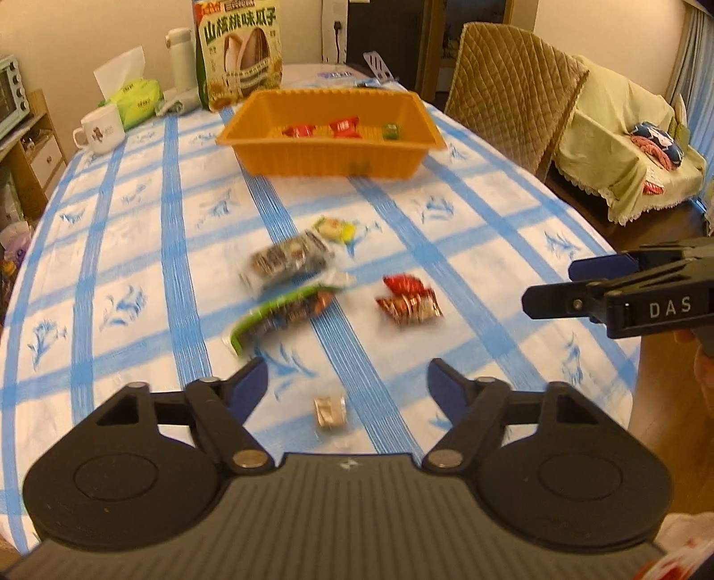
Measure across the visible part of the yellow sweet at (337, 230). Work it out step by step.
Real size ≈ 4.5 cm
Opposite edges: (313, 223), (355, 236)
Size in the image = √((355 − 313)² + (236 − 223)²) = 44 px
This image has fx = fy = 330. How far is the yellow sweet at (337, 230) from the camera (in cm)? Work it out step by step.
Distance = focal length × real size / size in the image = 330 × 4.5 / 44 = 33.8 cm
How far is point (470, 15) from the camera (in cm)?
288.6
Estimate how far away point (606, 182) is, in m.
1.385
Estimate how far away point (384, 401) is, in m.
0.227
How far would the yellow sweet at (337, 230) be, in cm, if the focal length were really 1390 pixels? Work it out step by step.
Distance = focal length × real size / size in the image = 1390 × 4.5 / 44 = 142.2 cm
